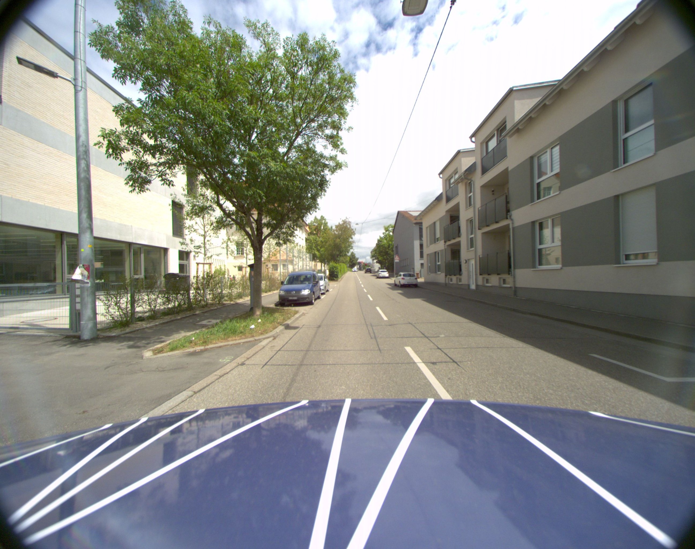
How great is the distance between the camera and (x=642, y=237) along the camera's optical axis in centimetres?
690

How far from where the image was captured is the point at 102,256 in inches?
758

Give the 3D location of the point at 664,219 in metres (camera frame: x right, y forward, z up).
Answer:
(8.09, 6.25, 1.47)

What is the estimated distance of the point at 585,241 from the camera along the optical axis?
8.37m

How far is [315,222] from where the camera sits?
62.3m

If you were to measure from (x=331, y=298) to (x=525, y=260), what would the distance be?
1066 cm

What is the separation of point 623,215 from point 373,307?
887cm

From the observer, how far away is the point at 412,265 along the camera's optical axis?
1611 inches

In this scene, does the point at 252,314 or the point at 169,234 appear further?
the point at 169,234

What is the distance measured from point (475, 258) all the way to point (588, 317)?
8.28 meters

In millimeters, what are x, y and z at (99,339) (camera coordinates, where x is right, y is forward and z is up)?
(-6376, 6234, -1587)

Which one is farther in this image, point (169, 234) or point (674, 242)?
point (169, 234)

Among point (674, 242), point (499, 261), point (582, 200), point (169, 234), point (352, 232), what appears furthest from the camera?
point (352, 232)

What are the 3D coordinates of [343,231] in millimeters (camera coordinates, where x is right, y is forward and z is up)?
(-859, 38202, 7177)

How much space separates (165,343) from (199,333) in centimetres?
103

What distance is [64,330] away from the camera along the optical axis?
716cm

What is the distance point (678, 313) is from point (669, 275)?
3.14 ft

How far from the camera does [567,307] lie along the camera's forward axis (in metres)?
9.20

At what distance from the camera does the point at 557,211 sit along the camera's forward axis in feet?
31.1

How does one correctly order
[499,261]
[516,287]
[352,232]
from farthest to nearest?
[352,232]
[499,261]
[516,287]

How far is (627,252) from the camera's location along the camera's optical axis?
287 inches

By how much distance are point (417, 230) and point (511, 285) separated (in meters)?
28.1
